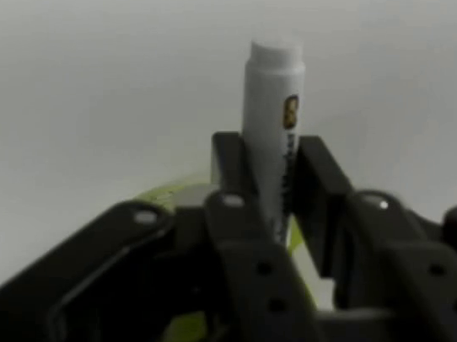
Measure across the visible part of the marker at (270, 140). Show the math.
Actual size ≈ 1.4 cm
Endpoints: (243, 138), (297, 143)
Apparent size = sqrt((297 - 243)^2 + (143 - 138)^2) = 54 px
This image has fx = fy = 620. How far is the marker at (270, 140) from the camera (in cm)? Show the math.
Distance from the camera = focal length * actual size / apparent size = 620 * 1.4 / 54 = 16.1 cm
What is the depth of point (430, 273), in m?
0.097
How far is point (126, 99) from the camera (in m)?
0.313
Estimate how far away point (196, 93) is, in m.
0.316
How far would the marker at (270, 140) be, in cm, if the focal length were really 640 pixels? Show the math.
Distance from the camera = focal length * actual size / apparent size = 640 * 1.4 / 54 = 16.6 cm
